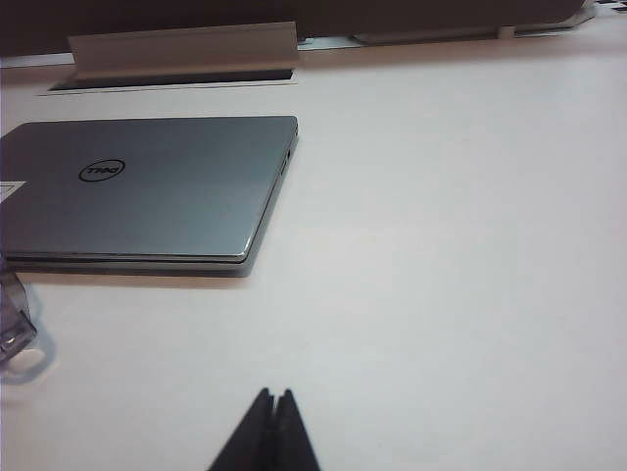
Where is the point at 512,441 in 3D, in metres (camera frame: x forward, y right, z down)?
(0.203, 0.088, 0.094)

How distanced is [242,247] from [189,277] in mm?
45

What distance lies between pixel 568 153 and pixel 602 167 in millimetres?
32

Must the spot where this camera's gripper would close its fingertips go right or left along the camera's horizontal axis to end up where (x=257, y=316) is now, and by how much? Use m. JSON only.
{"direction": "left", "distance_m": 0.030}

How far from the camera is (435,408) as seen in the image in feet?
0.717

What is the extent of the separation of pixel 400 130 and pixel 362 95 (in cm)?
11.2

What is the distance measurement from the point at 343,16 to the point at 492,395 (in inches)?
24.44

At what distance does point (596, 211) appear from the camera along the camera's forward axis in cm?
33.1

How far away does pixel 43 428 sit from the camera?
0.747ft

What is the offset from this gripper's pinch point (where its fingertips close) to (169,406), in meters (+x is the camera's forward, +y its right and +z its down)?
(0.136, -0.068, 0.052)

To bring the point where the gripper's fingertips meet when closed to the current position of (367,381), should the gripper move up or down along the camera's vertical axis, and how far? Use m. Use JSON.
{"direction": "down", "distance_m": 0.040}

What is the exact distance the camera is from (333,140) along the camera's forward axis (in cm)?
46.1

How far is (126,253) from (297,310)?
0.127 metres

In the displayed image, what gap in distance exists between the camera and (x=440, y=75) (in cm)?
58.6

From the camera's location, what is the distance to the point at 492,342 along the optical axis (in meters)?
0.247

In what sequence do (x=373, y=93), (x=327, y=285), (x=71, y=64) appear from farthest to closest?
(x=71, y=64)
(x=373, y=93)
(x=327, y=285)

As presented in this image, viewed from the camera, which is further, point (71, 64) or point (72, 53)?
point (71, 64)

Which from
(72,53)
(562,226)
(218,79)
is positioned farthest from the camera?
(72,53)

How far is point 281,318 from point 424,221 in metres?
0.137

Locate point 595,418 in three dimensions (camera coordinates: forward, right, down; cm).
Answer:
(20.8, 12.9, 8.6)

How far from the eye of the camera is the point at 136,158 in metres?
0.419

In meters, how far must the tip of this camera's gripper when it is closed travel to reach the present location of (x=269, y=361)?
0.158

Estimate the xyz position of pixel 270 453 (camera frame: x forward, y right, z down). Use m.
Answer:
(0.091, -0.010, 0.044)

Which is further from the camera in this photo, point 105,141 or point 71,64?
point 71,64

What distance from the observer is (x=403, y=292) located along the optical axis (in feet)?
0.925

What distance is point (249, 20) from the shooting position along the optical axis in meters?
0.697

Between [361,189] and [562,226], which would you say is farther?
[361,189]
